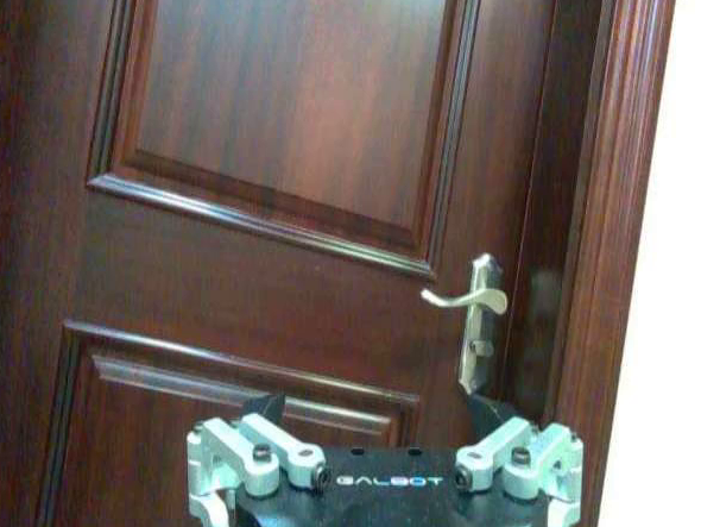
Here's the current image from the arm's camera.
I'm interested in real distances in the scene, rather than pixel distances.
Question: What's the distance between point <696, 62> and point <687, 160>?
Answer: 92mm

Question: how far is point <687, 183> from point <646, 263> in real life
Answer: 94mm

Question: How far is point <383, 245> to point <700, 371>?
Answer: 422mm

